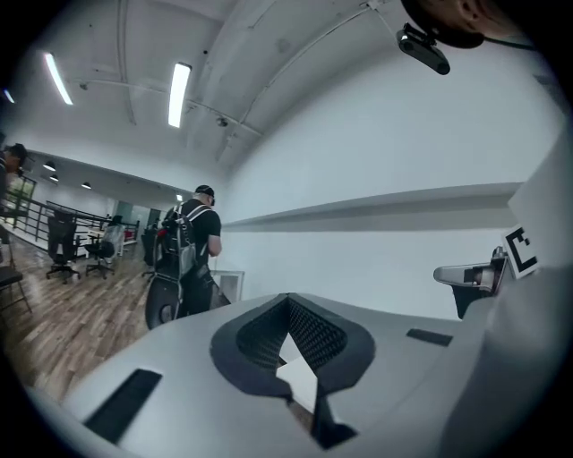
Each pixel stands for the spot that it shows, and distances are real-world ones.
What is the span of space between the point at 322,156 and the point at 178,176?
3.460 m

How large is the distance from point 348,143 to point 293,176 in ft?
1.895

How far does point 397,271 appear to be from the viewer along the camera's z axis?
1.998 feet

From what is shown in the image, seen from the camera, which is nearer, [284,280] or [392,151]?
[392,151]

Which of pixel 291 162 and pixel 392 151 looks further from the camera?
pixel 291 162

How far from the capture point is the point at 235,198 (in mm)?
2511

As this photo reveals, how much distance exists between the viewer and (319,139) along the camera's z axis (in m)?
1.077

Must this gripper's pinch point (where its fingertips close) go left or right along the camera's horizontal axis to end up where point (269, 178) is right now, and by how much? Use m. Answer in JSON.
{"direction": "left", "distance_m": 0.212}

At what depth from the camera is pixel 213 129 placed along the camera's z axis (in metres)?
2.296

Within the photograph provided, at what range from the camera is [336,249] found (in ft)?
3.122

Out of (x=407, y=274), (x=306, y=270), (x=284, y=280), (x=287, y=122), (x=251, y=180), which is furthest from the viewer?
(x=251, y=180)

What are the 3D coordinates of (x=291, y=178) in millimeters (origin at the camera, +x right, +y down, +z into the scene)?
(48, -493, 1269)

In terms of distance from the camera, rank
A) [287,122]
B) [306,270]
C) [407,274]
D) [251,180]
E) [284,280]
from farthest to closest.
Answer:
[251,180], [287,122], [284,280], [306,270], [407,274]

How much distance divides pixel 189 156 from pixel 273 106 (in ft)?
8.404

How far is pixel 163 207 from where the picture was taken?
14.185 feet

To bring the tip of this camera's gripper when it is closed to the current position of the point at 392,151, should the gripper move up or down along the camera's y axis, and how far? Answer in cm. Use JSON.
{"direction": "up", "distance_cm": 49.6}

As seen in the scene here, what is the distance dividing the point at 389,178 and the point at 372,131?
39.3 centimetres

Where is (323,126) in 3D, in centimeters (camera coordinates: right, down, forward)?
(34.6, -95.6, 106.0)

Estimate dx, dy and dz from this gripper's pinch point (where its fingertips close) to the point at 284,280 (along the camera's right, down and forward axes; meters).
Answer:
(-0.031, 0.461, 1.183)

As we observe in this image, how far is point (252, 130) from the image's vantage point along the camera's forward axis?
210.9 cm

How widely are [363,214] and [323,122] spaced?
968 mm

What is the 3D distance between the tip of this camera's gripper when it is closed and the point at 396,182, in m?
0.782

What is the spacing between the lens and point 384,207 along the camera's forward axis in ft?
2.424

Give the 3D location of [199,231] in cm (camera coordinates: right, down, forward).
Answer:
(-68.0, 1.9, 94.8)

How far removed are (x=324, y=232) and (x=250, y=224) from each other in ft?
4.600

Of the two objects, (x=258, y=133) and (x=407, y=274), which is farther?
(x=258, y=133)

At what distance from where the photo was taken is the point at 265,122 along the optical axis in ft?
6.658
